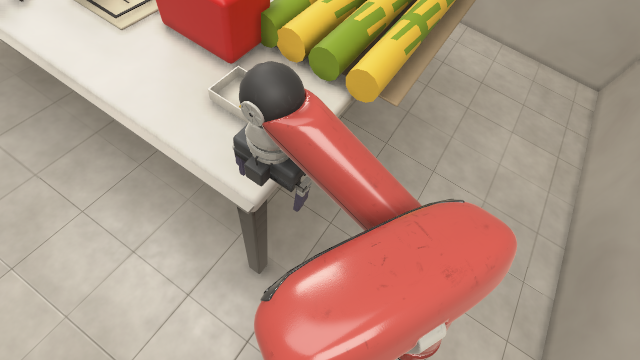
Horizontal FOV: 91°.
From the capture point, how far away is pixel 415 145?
1800 millimetres

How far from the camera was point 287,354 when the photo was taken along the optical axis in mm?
221

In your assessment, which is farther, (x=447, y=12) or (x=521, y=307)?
(x=521, y=307)

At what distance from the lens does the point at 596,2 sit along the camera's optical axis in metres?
1.97

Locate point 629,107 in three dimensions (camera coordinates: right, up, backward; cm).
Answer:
(179.2, 42.0, -182.1)

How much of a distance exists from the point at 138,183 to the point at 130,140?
0.839ft

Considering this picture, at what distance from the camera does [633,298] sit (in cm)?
110.8

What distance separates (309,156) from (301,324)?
0.18 metres

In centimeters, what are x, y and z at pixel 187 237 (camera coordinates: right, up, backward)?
(-57.4, -24.9, -136.1)

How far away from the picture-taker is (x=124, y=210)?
4.528 feet

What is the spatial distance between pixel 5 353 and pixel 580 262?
2.32m

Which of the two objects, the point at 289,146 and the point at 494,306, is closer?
the point at 289,146

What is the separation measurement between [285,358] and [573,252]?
5.997ft

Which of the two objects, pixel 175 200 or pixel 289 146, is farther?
pixel 175 200

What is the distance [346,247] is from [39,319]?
142.0cm

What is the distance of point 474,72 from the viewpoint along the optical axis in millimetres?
2205

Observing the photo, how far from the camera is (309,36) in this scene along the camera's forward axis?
2.769 feet

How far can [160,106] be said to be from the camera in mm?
764

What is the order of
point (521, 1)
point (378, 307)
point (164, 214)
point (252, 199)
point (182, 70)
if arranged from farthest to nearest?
1. point (521, 1)
2. point (164, 214)
3. point (182, 70)
4. point (252, 199)
5. point (378, 307)

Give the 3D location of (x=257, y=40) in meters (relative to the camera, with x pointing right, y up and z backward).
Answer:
(-0.177, 0.396, -0.893)

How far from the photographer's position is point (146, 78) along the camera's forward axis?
800mm

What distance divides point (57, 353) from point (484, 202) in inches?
76.58

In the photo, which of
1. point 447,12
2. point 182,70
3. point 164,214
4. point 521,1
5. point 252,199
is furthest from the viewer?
point 521,1
